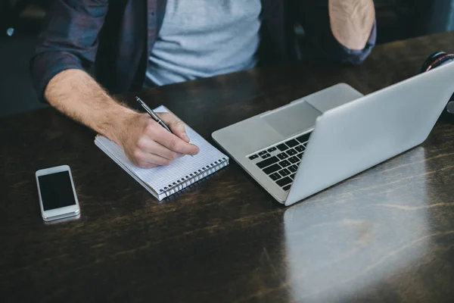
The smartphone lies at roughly 128 cm from the camera.
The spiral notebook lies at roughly 132 cm from the camera.
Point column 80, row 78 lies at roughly 152 cm from the camera.
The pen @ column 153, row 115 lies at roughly 135 cm from the camera.
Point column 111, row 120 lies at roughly 140 cm from the camera.
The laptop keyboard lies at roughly 134 cm from the camera.
